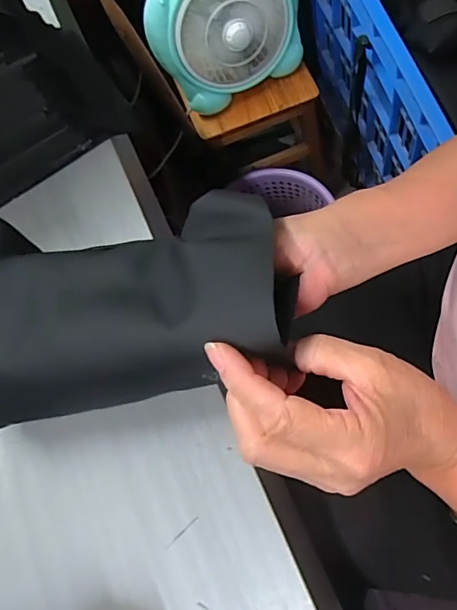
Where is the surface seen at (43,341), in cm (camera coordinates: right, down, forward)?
(-9.5, 1.8, 29.6)

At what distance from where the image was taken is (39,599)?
1.365 feet

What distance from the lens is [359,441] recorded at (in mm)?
221

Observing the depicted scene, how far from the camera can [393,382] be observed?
0.246 m

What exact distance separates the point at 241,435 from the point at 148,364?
6.9cm

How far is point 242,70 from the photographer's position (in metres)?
0.817

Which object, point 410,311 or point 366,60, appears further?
point 366,60

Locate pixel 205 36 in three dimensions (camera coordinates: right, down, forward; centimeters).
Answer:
(-2.5, -41.3, 74.8)

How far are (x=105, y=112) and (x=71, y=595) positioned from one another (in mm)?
407

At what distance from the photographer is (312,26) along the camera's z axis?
40.59 inches

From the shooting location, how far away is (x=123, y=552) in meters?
0.410

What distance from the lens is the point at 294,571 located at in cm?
37.8

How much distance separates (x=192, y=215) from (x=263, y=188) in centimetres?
70.3

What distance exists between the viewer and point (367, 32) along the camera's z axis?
2.305 feet

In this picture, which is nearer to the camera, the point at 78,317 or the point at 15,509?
the point at 78,317

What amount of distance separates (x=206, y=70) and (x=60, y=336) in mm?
676

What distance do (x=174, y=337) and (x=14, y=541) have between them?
0.911ft

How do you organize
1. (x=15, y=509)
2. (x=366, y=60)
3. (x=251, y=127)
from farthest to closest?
1. (x=251, y=127)
2. (x=366, y=60)
3. (x=15, y=509)

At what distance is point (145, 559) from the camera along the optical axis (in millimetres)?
404

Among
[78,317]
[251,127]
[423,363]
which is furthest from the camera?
[251,127]

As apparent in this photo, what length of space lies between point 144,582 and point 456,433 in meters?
0.271

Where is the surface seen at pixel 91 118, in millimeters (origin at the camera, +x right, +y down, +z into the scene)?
(-119, -176, 481)

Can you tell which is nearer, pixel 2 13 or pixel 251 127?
pixel 2 13
